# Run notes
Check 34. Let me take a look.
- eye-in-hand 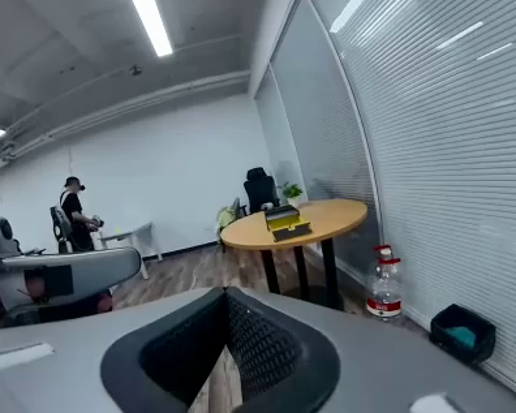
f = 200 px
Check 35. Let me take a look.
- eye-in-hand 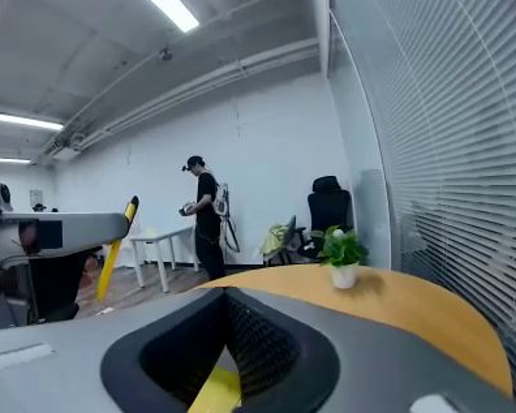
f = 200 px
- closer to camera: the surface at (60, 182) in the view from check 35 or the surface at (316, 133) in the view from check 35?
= surface at (316, 133) in the view from check 35
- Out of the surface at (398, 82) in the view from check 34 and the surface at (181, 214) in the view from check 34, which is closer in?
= surface at (398, 82) in the view from check 34
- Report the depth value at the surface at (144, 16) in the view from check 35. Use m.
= 1.71
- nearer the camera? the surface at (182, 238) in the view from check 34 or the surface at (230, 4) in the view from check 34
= surface at (230, 4) in the view from check 34
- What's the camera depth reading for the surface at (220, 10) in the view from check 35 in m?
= 1.92
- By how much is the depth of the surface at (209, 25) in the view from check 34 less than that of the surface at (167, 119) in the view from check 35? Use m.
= 0.75
